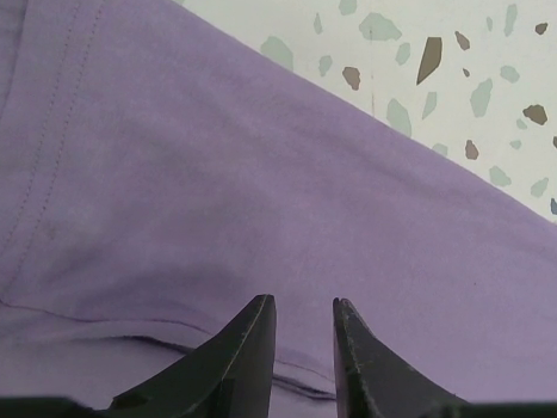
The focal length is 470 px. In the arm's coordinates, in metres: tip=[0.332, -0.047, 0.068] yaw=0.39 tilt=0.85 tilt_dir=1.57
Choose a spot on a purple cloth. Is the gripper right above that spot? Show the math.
Purple cloth: pixel (142, 177)
Where the gripper would land: (253, 275)
Error right in the image ≈ -0.043 m
Error up in the image ≈ 0.042 m
Image right, in the arm's axes = (cos(yaw), sin(yaw)) = (cos(0.39), sin(0.39)) = (0.925, 0.380)
Image up, in the arm's axes = (-sin(yaw), cos(yaw)) = (-0.380, 0.925)
Move = error right × image right + error up × image up = -0.043 × (0.925, 0.380) + 0.042 × (-0.380, 0.925) = (-0.056, 0.023) m
New position = tip + move = (0.332, -0.047) + (-0.056, 0.023) = (0.276, -0.024) m
Distance to move = √((-0.056)² + 0.023²) = 0.061 m
Lined up (within 0.02 m)? 0.061 ≥ 0.02, so no
